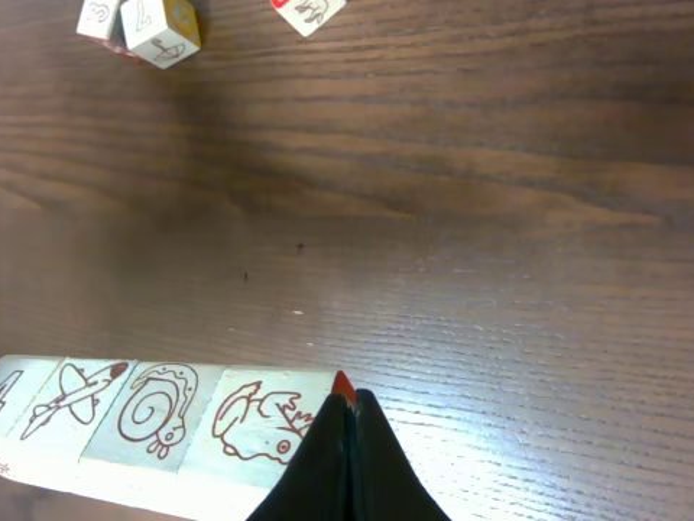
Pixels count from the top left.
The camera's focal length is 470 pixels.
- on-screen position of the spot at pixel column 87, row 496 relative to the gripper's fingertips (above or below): below
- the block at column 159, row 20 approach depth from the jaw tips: 21.2 centimetres
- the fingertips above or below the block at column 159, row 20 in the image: below
